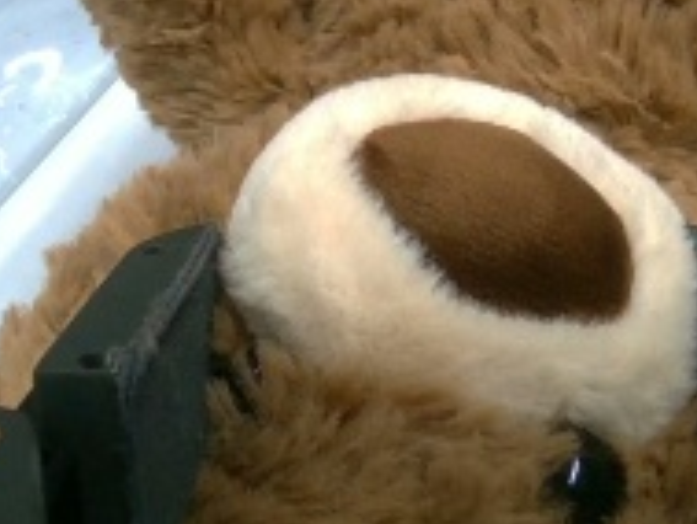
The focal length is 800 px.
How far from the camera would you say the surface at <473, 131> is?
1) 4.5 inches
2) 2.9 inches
1
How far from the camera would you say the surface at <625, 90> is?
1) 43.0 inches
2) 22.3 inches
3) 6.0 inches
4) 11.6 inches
3
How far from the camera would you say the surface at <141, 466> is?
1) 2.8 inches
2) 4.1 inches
1
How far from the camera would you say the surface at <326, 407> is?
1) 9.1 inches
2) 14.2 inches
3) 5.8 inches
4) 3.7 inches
4
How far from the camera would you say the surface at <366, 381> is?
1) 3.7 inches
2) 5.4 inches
1
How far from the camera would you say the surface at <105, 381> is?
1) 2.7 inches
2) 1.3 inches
1
